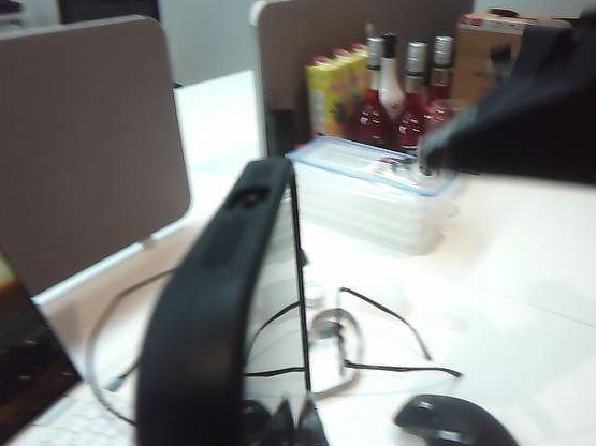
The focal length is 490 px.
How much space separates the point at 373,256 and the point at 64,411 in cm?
47.3

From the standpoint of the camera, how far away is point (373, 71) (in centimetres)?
95.8

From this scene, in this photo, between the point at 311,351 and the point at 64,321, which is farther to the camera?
the point at 64,321

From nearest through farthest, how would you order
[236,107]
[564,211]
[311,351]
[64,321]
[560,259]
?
[311,351]
[64,321]
[560,259]
[564,211]
[236,107]

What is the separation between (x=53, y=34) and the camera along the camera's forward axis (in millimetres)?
608

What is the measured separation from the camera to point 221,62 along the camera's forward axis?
2810 mm

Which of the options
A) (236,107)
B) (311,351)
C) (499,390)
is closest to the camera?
(499,390)

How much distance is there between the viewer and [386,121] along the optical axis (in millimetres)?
967

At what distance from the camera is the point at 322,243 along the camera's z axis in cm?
82.8

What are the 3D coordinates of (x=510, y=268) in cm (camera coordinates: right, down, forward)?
(33.3, 7.2, 74.9)

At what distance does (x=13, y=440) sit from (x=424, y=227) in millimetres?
592

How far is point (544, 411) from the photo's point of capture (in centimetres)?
51.9

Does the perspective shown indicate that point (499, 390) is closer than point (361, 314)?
Yes

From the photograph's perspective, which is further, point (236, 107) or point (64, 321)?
point (236, 107)

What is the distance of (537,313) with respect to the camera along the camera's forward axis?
2.150 ft

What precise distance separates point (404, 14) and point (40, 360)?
1.129m

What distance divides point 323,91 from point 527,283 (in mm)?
532

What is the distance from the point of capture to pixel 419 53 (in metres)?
0.878

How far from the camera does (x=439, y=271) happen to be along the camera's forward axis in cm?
74.8

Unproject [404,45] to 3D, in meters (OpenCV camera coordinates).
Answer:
(0.283, -0.473, 1.290)

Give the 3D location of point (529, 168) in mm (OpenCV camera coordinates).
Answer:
(92, -21, 189)

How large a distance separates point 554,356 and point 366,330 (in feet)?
0.761

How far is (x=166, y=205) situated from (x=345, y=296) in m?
0.344
